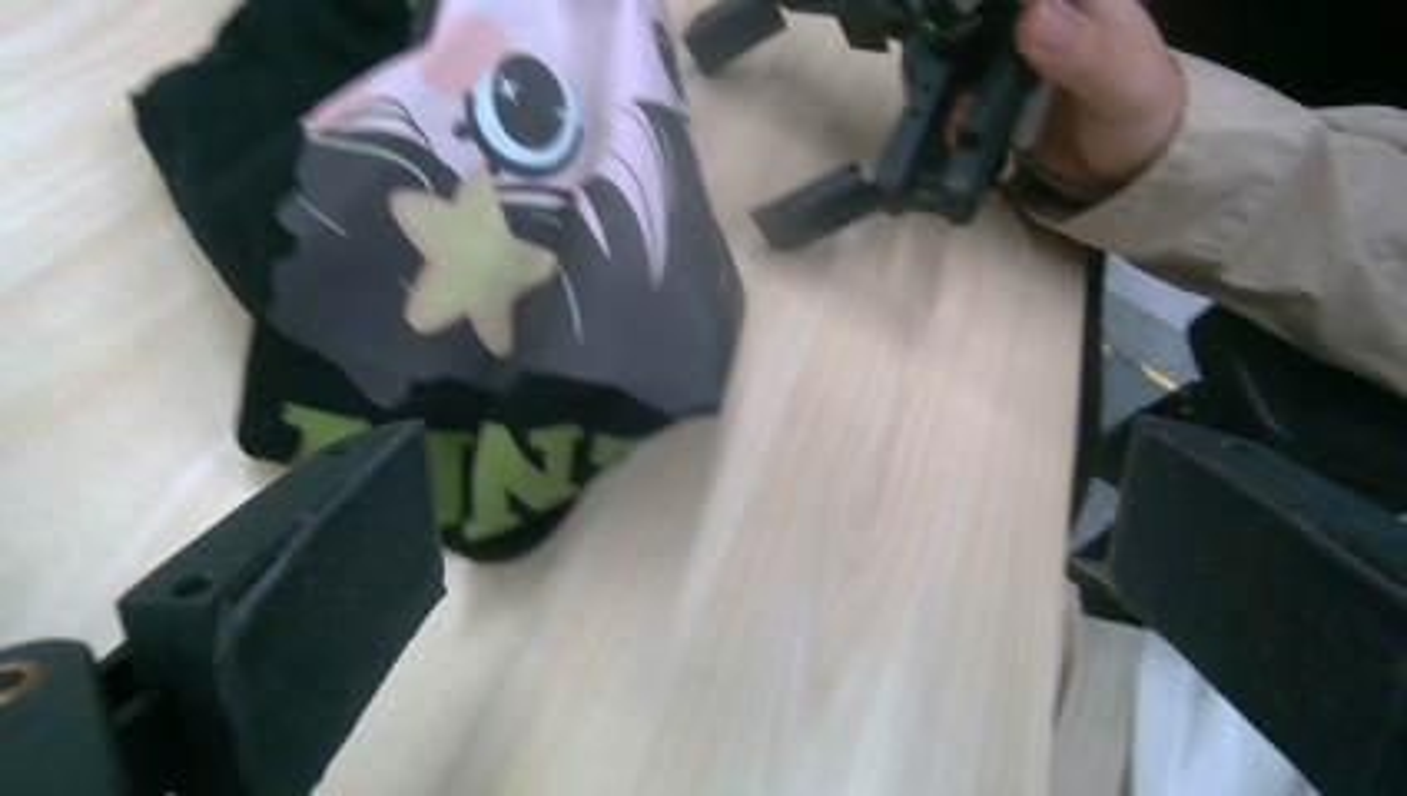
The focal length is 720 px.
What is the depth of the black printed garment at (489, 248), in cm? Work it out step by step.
Physical size ≈ 9.6 cm
Edges: (254, 314), (702, 189)
Size in pixels = √((702 − 254)² + (314 − 189)²) = 465 px
Depth = focal length × physical size / size in pixels = 720 × 9.6 / 465 = 14.9 cm
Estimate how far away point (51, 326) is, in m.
0.168
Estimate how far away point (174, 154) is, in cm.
17.5
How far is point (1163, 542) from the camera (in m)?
0.085
